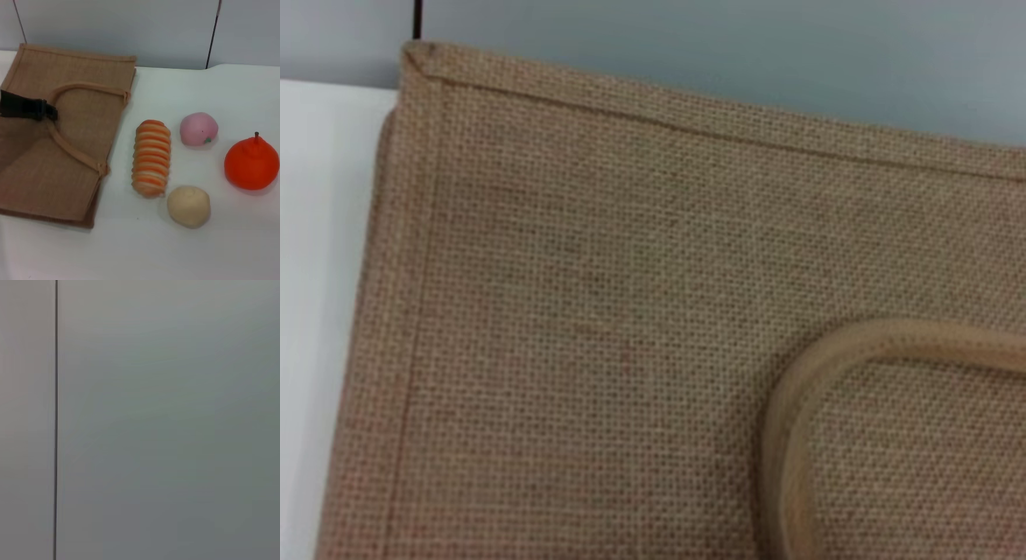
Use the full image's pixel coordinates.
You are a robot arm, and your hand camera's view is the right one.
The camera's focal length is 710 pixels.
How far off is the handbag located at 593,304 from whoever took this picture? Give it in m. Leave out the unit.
0.262
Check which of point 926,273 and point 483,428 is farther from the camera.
point 926,273
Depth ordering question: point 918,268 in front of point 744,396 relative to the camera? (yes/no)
No.
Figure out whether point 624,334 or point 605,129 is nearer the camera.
point 624,334
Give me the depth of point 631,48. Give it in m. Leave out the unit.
0.328
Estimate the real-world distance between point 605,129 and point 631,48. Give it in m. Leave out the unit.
0.051
